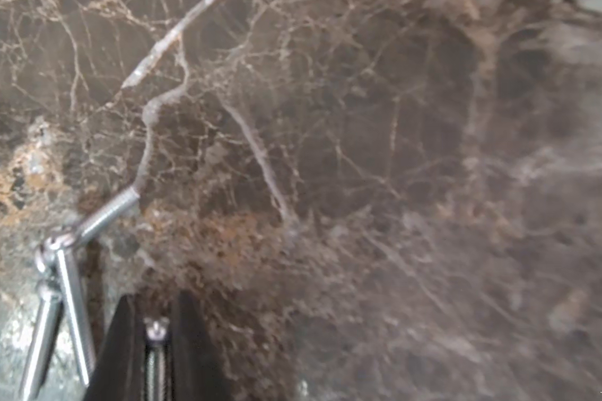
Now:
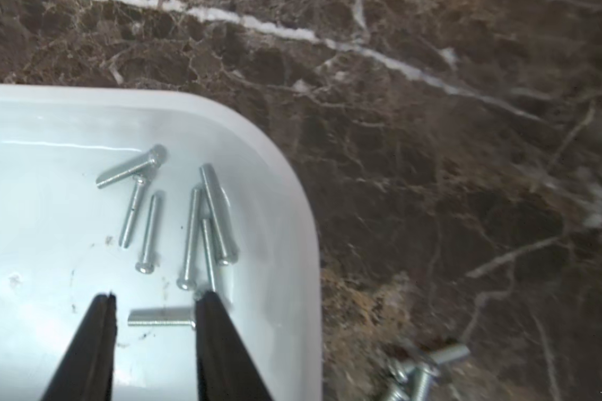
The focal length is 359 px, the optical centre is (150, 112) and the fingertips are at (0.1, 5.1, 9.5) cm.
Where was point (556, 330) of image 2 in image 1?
[261, 112]
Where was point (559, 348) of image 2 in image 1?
[270, 136]
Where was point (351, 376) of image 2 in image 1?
[7, 293]
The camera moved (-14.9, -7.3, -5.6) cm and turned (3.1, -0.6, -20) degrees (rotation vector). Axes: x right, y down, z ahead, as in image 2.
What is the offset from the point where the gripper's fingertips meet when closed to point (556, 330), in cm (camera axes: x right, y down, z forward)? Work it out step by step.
Match in image 1: (261, 112)
Lens distortion: small
Corrected for the turn = (261, 112) rotated by (-3.1, 0.6, 20) degrees = (255, 170)
Parallax in x = 255 − 556 = -301 px
Pixels from centre = 255 − 150 = 105 px
Depth = (focal length × move right − pixels from centre × move ahead) ÷ parallax = (359 × (-14.9) − 105 × (-5.6)) ÷ (-301) = (-5349.1 − (-588)) ÷ (-301) = -4761.1 ÷ (-301) = 15.8 cm
Right of the camera ≈ 18.0 cm
Down from the camera ≈ 9.0 cm
From the fingertips = (right, down, depth) − fingertips = (18.0, 9.0, 15.8) − (0.1, 5.1, 9.5) = (17.9, 3.9, 6.3) cm
Would closing now pinch that exact spot? no
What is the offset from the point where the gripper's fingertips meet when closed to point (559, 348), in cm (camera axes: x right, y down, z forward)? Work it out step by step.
Match in image 1: (270, 136)
Lens distortion: small
Corrected for the turn = (270, 136) rotated by (-3.1, 0.6, 20) degrees = (256, 196)
Parallax in x = 256 − 559 = -303 px
Pixels from centre = 256 − 150 = 106 px
Depth = (focal length × move right − pixels from centre × move ahead) ÷ parallax = (359 × (-14.9) − 106 × (-5.6)) ÷ (-303) = (-5349.1 − (-593.6)) ÷ (-303) = -4755.5 ÷ (-303) = 15.7 cm
Right of the camera ≈ 18.0 cm
Down from the camera ≈ 9.7 cm
From the fingertips = (right, down, depth) − fingertips = (18.0, 9.7, 15.7) − (0.1, 5.1, 9.5) = (17.9, 4.6, 6.2) cm
Would closing now pinch that exact spot? no
